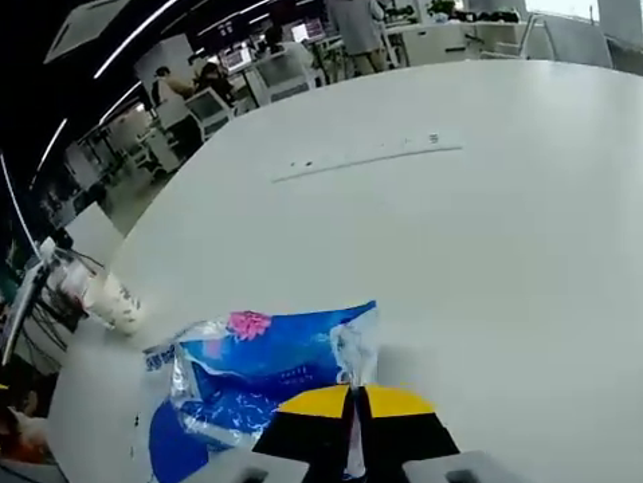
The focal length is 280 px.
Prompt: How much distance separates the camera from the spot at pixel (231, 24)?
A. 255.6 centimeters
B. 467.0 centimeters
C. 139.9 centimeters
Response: A

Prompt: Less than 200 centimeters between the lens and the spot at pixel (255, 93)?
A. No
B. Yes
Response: A

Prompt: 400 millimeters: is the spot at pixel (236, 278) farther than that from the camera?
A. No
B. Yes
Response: A

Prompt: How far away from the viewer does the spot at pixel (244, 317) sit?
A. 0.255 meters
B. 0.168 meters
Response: B

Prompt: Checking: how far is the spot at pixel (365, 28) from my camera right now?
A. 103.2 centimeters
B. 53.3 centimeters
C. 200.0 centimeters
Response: C

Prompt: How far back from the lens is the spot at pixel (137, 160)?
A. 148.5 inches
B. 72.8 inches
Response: A

